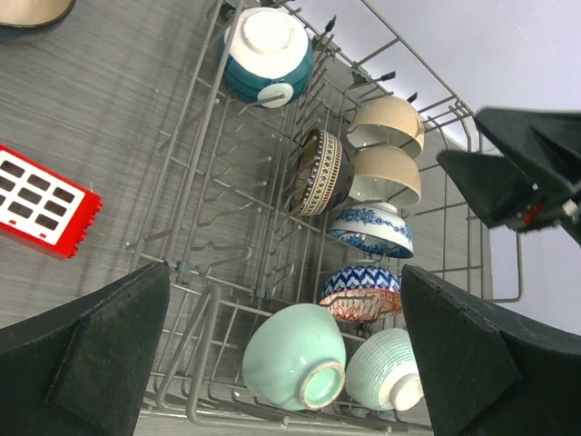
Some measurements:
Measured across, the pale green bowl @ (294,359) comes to 10.5 cm.
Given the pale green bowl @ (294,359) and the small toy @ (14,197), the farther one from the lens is the pale green bowl.
